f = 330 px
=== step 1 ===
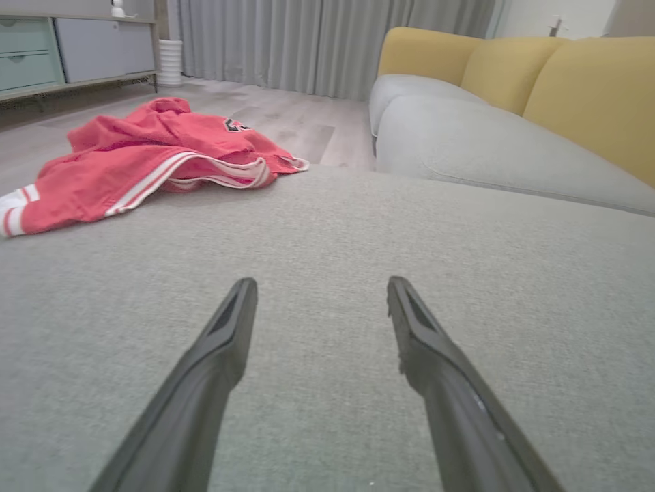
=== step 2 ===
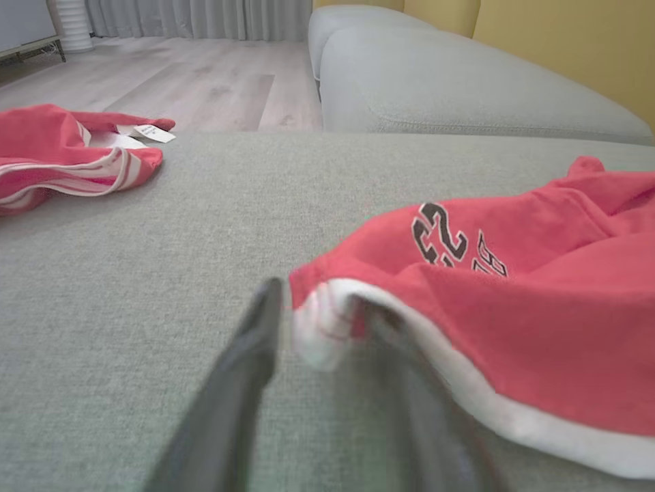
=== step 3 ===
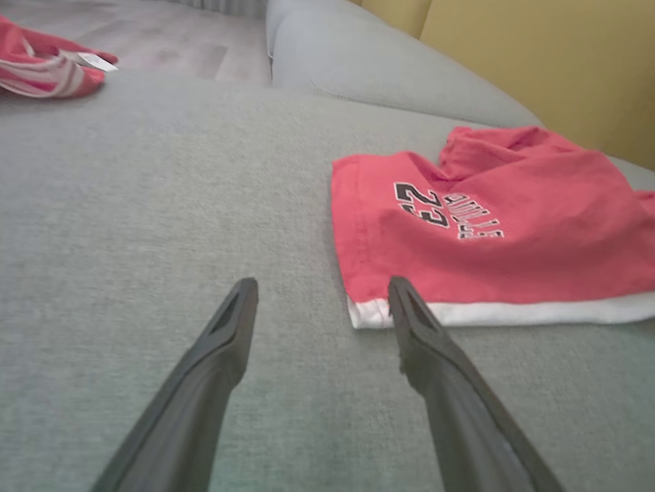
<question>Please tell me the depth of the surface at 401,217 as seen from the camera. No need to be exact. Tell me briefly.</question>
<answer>About 18 cm from the camera.</answer>
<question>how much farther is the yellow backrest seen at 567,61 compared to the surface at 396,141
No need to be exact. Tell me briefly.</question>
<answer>About 44 cm further away.</answer>
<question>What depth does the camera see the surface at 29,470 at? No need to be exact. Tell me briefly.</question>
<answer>Somewhere near 10 cm.</answer>
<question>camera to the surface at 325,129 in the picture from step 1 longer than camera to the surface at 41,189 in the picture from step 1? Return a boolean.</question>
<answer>true</answer>
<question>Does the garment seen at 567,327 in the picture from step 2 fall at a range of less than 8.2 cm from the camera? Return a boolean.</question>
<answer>false</answer>
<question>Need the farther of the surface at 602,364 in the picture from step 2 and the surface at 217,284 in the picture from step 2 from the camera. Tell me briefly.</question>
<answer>The surface at 217,284 in the picture from step 2 is farther.</answer>
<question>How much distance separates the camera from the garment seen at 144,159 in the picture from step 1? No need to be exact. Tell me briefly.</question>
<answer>The camera is 31 cm from the garment seen at 144,159 in the picture from step 1.</answer>
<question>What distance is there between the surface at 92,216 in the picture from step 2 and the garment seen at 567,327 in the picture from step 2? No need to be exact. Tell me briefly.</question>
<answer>Straight line: 26 cm.</answer>
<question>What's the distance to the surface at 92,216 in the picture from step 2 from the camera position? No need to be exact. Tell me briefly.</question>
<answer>21 cm or so.</answer>
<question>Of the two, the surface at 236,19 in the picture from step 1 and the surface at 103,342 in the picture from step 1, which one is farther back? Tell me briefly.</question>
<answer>The farther one is the surface at 236,19 in the picture from step 1.</answer>
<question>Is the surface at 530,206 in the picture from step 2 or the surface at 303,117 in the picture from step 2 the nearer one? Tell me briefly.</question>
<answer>Pretty sure it's the surface at 530,206 in the picture from step 2.</answer>
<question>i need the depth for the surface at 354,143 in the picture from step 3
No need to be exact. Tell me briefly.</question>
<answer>It's about 29 cm away.</answer>
